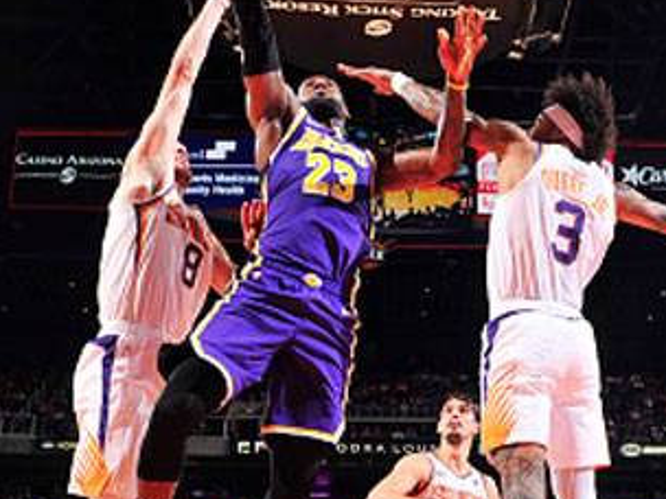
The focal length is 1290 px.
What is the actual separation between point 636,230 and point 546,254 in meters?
22.6

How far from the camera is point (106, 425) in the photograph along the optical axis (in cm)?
555

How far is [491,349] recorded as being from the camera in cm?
528

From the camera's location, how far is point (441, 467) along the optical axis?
8018mm

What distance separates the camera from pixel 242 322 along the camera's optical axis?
16.0 feet

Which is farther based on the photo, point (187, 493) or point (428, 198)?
point (187, 493)

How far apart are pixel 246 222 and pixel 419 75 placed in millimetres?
12794

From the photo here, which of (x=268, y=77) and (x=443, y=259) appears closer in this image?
(x=268, y=77)

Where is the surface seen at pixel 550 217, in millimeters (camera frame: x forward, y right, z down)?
(5418, 918, -135)

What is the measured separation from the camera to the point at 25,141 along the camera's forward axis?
2500 cm

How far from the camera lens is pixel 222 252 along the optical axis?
20.2 ft

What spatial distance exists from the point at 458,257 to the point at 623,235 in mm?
3583

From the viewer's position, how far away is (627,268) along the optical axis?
28.9 metres

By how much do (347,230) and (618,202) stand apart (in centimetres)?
145

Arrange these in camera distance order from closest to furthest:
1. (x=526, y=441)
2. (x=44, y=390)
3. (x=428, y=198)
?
1. (x=526, y=441)
2. (x=428, y=198)
3. (x=44, y=390)

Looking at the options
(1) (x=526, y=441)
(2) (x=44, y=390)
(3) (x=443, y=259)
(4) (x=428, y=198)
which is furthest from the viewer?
(2) (x=44, y=390)

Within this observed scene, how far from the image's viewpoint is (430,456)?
800 centimetres

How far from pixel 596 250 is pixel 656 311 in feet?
91.1

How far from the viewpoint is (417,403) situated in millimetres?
32056

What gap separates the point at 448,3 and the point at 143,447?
11282 millimetres

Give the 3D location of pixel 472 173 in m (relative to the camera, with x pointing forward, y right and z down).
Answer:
(23.22, 2.50, -1.36)

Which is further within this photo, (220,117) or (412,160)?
(220,117)

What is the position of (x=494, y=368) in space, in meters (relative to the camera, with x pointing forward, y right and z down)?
(5.18, 0.65, 0.48)
